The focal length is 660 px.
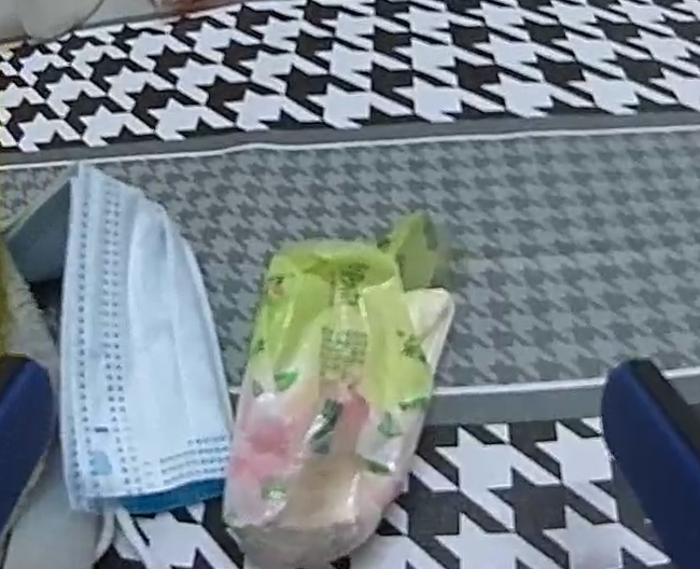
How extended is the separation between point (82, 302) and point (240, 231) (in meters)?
0.068

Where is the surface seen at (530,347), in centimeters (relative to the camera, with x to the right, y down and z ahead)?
(4.8, 1.8, 17.3)

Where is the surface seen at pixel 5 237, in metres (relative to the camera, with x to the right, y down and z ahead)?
(-0.101, -0.011, 0.176)

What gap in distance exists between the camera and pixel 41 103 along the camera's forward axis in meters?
0.293

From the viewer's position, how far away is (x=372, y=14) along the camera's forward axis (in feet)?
0.999

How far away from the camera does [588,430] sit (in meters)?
0.154

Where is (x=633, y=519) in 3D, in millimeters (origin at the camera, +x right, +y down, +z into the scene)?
(65, 57, 137)

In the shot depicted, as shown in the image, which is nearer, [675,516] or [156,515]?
[675,516]

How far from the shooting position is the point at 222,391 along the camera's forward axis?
166 mm

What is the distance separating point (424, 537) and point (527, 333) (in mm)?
63

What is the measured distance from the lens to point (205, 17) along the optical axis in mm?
324

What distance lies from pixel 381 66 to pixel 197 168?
0.304 feet

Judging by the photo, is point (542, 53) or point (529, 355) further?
point (542, 53)

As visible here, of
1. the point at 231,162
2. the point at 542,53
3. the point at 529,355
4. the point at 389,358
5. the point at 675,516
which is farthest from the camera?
the point at 542,53

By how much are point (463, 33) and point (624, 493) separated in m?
0.215

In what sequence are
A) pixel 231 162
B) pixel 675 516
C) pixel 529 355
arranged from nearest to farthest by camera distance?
pixel 675 516, pixel 529 355, pixel 231 162

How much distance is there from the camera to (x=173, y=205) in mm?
229

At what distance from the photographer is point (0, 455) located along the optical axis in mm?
91

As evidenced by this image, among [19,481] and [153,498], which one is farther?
[153,498]

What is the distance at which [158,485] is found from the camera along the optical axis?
0.476 feet

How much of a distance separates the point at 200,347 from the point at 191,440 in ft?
0.087

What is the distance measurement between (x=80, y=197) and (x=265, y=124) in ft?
0.336

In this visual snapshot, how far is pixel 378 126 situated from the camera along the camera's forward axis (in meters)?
0.244
